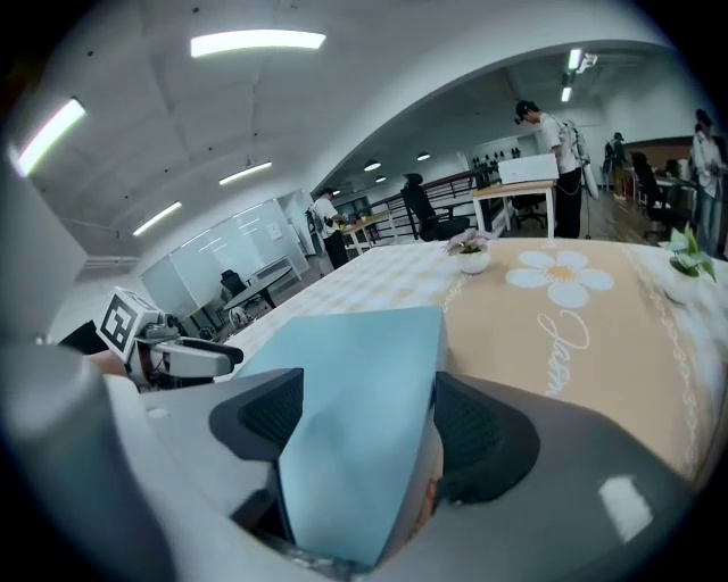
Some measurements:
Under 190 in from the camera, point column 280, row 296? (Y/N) Y
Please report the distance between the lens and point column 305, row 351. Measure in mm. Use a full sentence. The range from the camera to point column 305, row 351 is 179 mm.
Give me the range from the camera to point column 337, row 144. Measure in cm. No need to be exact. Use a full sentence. In this image, the depth of point column 337, row 144 is roughly 290 cm.
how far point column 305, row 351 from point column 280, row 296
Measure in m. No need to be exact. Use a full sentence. The distance separating point column 305, row 351 and point column 280, row 296 is roughly 4.03 m.
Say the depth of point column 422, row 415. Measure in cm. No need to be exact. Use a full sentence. The camera is separated from point column 422, row 415 by 8 cm.
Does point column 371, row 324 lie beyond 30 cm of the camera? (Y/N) N
